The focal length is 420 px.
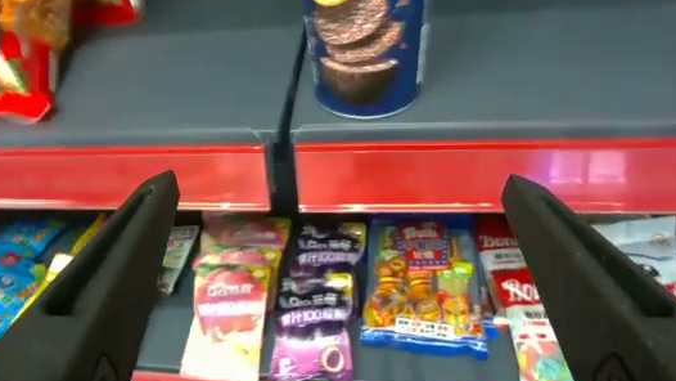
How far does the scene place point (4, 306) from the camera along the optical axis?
0.635m

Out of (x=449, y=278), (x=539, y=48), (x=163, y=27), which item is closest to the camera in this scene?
(x=539, y=48)

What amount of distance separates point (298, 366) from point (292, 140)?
387 millimetres

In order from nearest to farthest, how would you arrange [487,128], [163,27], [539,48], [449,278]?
[487,128]
[539,48]
[163,27]
[449,278]

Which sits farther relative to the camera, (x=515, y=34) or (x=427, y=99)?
(x=515, y=34)

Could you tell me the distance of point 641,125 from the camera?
22.3 cm

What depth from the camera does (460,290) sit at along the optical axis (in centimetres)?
57.5

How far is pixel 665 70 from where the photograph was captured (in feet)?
0.845

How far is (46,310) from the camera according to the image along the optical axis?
0.073 m

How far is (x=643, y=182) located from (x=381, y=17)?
0.520 ft

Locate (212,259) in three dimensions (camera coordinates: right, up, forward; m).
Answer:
(-0.193, -0.107, 0.631)

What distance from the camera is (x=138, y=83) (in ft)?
0.965

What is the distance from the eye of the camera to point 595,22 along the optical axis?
30.3 cm

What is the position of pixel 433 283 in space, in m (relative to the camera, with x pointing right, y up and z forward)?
(0.129, -0.129, 0.581)

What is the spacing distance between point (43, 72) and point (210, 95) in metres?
0.133

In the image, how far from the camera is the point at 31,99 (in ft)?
0.885

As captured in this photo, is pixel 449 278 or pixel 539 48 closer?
pixel 539 48

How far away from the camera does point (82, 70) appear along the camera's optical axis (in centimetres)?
31.7

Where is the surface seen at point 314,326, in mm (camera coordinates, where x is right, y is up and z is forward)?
(-33, -184, 559)

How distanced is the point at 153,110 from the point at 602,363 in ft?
0.862

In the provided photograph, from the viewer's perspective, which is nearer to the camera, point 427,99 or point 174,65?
point 427,99

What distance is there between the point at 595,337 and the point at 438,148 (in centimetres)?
14.9

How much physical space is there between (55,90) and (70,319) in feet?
0.963
